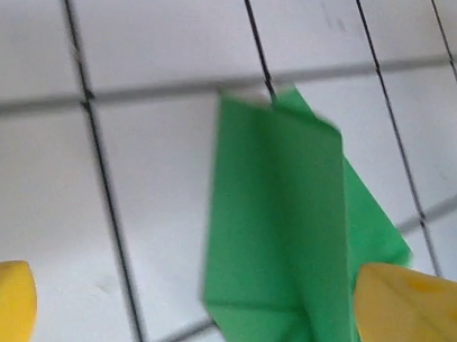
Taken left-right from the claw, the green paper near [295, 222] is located 4.8 cm right.
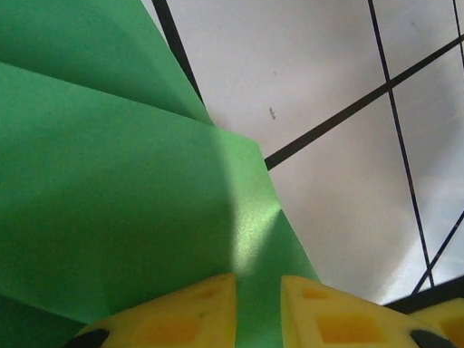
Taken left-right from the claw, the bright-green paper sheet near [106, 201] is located 2.9 cm left.
